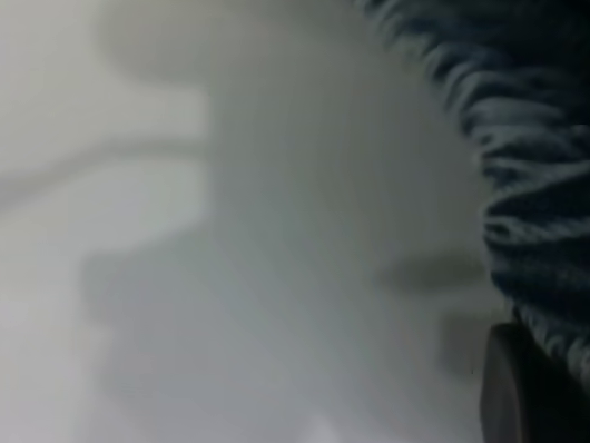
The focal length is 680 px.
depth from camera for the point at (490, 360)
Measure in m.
~0.126 meters
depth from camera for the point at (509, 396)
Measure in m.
~0.109 meters
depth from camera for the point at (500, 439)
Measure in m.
~0.116 meters
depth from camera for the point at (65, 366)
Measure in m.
~0.193 meters
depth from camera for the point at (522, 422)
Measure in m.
~0.096 meters
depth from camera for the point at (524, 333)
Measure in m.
~0.122 meters
